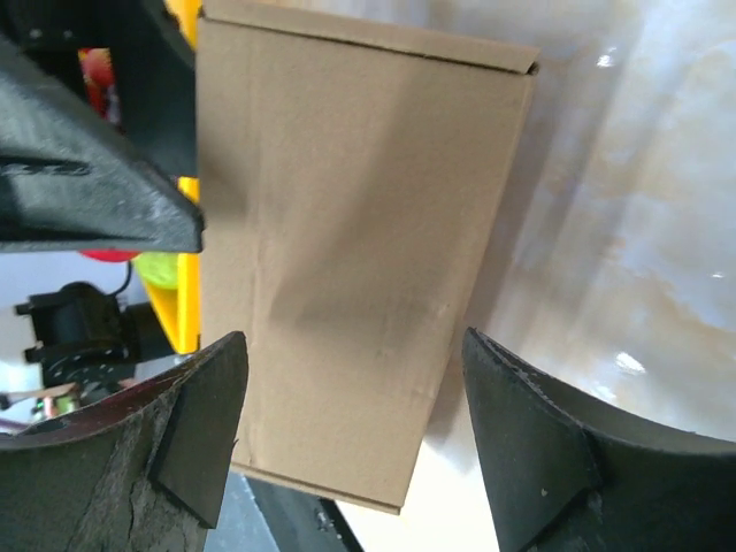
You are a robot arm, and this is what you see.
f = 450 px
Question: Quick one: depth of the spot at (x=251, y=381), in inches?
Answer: It's roughly 6.7 in from the lens.

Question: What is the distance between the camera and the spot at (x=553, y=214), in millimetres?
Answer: The depth is 154 mm.

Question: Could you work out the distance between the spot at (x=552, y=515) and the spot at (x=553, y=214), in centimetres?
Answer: Straight line: 10.4 cm.

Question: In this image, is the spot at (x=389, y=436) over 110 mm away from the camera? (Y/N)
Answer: Y

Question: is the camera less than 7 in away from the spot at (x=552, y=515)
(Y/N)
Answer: Y

